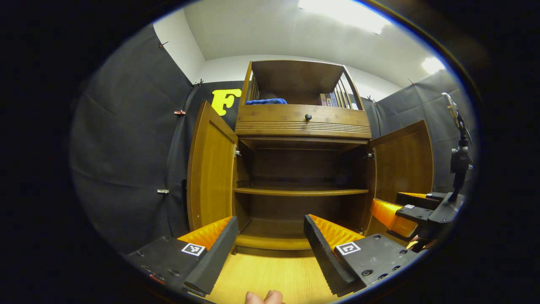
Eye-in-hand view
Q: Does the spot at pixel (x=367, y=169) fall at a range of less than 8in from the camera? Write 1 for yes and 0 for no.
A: 0
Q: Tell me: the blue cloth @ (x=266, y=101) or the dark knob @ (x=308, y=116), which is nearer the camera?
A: dark knob
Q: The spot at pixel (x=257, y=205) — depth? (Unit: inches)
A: 31.5
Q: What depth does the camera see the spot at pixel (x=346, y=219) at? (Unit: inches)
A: 22.4
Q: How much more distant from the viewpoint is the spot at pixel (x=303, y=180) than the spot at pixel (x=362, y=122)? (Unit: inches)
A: 13.3
